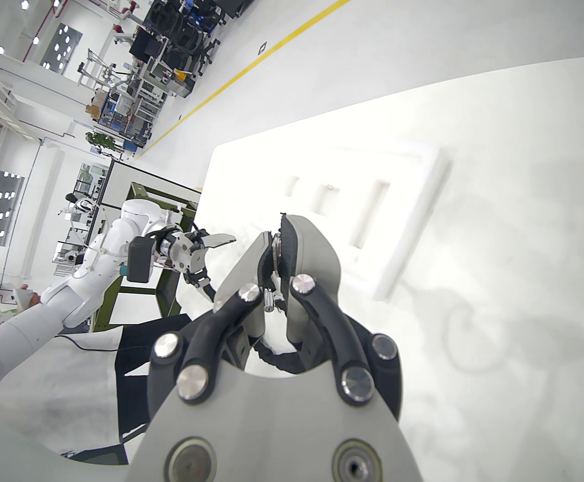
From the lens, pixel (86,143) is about 4968 mm away.
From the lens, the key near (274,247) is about 117 mm away.
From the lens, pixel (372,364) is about 66 mm away.
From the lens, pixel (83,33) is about 4177 mm away.
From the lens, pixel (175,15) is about 3235 mm away.
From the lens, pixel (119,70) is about 4544 mm away.
